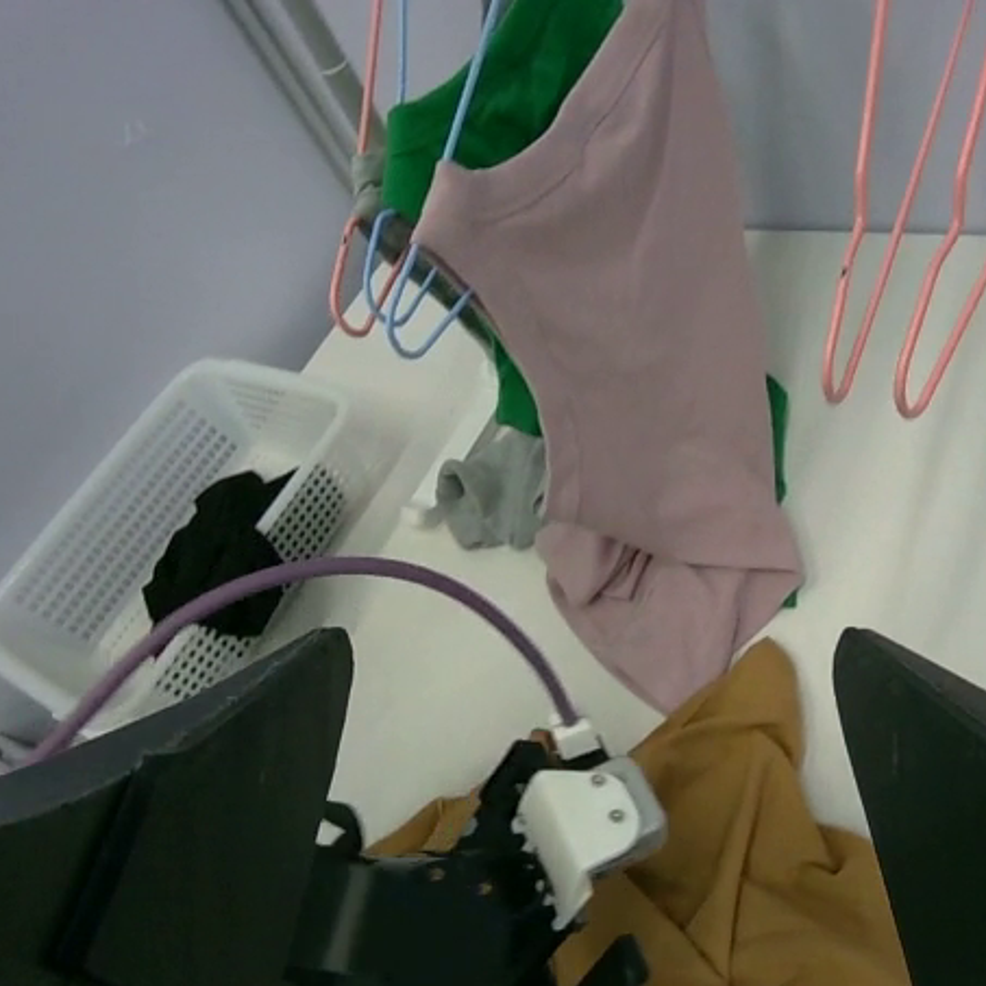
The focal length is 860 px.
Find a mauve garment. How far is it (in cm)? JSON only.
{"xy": [599, 249], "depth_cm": 50.8}
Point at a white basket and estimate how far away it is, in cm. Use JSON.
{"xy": [66, 610], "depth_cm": 82.4}
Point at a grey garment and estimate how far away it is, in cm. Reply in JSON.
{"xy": [488, 490], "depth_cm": 75.0}
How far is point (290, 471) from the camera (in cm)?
85.7
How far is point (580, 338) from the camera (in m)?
0.512
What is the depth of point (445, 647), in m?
0.708
